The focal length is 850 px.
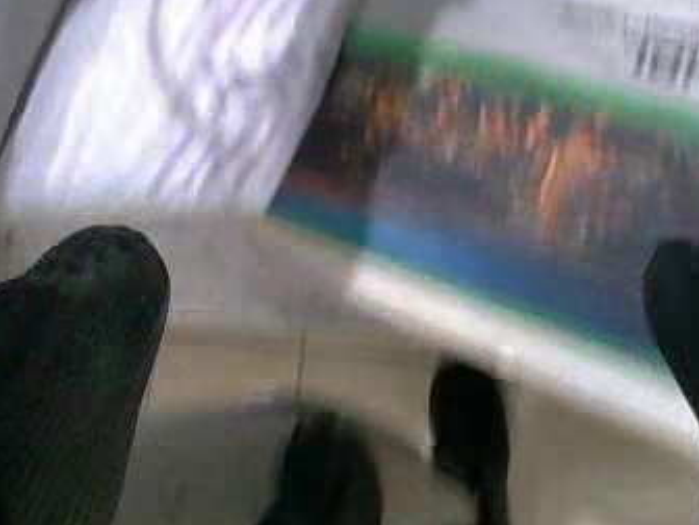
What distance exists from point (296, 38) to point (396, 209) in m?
0.09

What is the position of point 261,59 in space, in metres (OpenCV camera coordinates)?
(-0.040, -0.092, 0.375)

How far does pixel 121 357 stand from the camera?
9.0 centimetres

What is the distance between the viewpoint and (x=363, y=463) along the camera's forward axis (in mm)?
421

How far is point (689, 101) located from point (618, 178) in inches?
1.38

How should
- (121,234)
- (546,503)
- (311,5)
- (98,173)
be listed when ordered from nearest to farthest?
(121,234)
(311,5)
(98,173)
(546,503)

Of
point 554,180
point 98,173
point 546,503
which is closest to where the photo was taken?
point 554,180

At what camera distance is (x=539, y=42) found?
12.27 inches

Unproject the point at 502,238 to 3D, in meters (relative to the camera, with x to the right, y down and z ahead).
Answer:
(0.057, -0.009, 0.313)

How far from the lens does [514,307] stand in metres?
0.31

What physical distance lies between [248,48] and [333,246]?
0.10 m

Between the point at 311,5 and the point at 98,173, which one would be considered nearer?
the point at 311,5

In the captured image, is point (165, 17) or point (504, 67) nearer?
point (504, 67)

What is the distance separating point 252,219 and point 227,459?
0.11 meters

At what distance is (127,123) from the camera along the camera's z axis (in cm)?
41.0

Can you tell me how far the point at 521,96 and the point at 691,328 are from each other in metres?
0.23

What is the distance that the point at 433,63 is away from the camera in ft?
1.09

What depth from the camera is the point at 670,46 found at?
288 mm

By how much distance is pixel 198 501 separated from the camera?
0.34m

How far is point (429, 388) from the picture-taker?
78.6 cm

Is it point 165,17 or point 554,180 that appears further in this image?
point 165,17

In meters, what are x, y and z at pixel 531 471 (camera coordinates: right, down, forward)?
(0.156, 0.178, 0.733)

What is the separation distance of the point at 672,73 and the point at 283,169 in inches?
6.51
